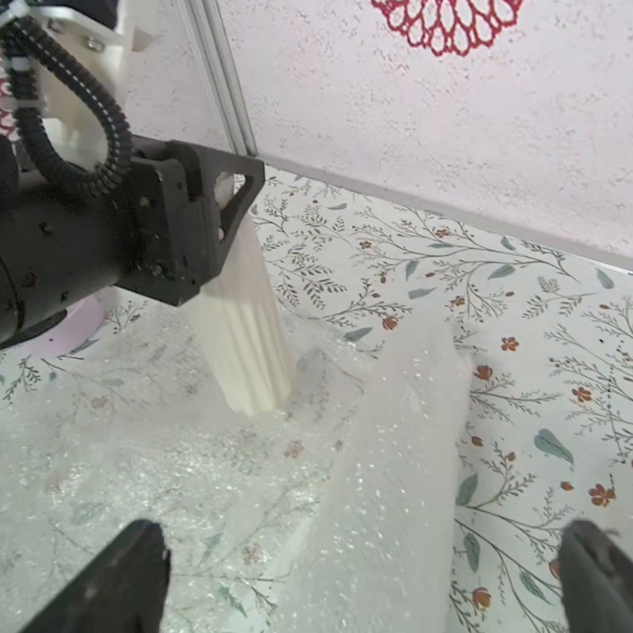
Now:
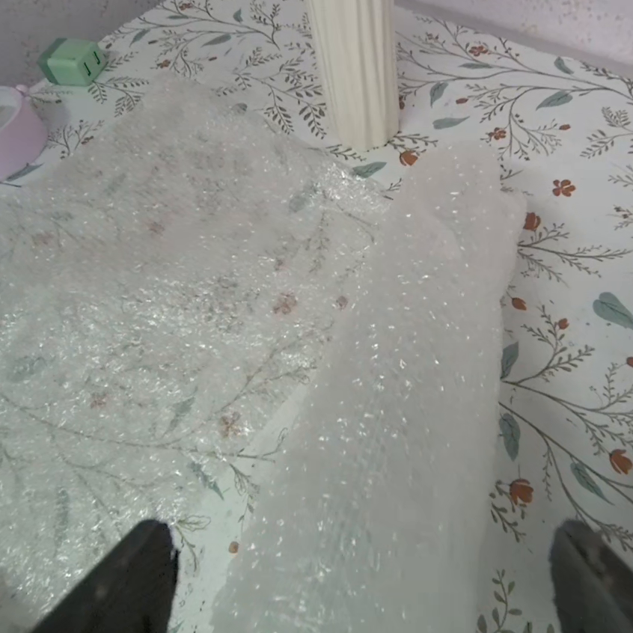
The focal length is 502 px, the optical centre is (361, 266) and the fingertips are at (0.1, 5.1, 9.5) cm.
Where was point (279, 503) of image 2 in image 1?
[292, 602]
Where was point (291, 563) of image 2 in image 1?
out of view
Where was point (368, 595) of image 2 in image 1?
out of view
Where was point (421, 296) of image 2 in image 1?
[393, 440]
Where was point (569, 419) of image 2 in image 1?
[517, 535]
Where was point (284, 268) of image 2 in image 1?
[293, 419]
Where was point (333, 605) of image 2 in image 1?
out of view
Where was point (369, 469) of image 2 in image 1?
[355, 572]
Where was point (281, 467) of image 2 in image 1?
[292, 583]
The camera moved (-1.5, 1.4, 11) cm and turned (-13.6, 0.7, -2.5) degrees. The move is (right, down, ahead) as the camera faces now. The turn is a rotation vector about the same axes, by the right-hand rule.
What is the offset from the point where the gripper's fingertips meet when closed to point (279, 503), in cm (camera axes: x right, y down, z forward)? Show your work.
Same point in image 1: (292, 602)
Lens distortion: small, but non-square pixels can throw off triangulation
Depth by eye ≈ 19.2 cm
Right of the camera ≈ -3.2 cm
Down from the camera ≈ 8.5 cm
Offset = (right, down, depth) − fingertips = (-3.2, 8.5, 19.2) − (0.1, 5.1, 9.5) = (-3.3, 3.4, 9.7) cm
Is that point where the fingertips would close? no
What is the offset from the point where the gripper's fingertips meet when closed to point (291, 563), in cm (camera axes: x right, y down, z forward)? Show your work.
Same point in image 1: out of view, so can't triangulate
Depth by eye ≈ 17.6 cm
Right of the camera ≈ -2.5 cm
Down from the camera ≈ 9.7 cm
Offset = (right, down, depth) − fingertips = (-2.5, 9.7, 17.6) − (0.1, 5.1, 9.5) = (-2.6, 4.6, 8.1) cm
Is that point where the fingertips would close? no
